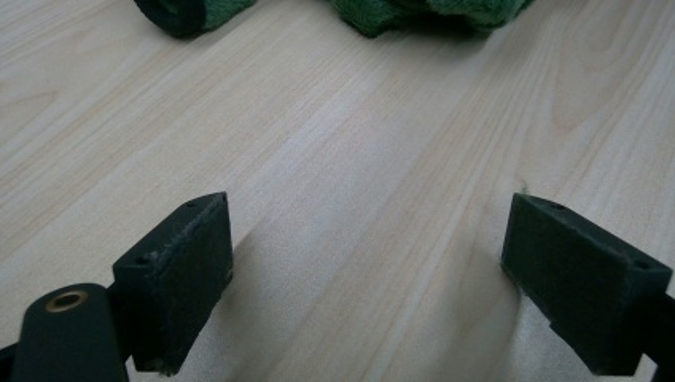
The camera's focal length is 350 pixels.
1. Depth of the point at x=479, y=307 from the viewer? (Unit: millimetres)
97 mm.
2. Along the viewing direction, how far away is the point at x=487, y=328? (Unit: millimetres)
95 mm.
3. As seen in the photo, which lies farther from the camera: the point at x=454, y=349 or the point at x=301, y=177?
The point at x=301, y=177.
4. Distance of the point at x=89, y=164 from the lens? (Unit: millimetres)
119 mm.
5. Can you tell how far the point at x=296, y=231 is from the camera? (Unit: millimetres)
108 mm.
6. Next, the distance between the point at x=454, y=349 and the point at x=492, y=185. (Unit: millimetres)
54 mm.
